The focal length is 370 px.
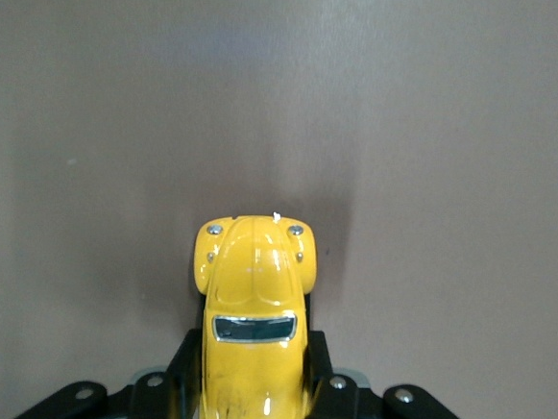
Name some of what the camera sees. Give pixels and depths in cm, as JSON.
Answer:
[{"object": "yellow beetle car", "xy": [253, 320], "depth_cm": 12.4}]

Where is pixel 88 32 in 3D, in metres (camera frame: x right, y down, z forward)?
(-0.075, -0.070, 0.148)

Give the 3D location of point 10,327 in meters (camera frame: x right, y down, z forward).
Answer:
(-0.112, 0.049, 0.153)

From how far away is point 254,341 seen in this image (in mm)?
122

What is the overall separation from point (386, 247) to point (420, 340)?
0.154 feet

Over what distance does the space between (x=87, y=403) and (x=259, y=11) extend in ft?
0.495

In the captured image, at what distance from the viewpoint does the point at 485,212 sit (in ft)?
0.545

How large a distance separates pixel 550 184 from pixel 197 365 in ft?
0.567

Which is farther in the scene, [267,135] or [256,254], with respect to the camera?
[267,135]

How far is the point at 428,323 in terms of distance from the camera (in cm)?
16.8

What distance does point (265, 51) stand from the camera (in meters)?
0.153

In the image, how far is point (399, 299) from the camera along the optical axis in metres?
0.166

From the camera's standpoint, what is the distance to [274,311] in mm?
125

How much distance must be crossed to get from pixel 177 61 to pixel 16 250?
10.1 centimetres

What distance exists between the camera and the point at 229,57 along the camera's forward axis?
15.2cm

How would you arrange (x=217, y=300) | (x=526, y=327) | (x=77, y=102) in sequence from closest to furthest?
(x=217, y=300) → (x=77, y=102) → (x=526, y=327)

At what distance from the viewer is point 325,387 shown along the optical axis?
0.112 meters

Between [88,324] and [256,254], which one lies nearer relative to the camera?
[256,254]
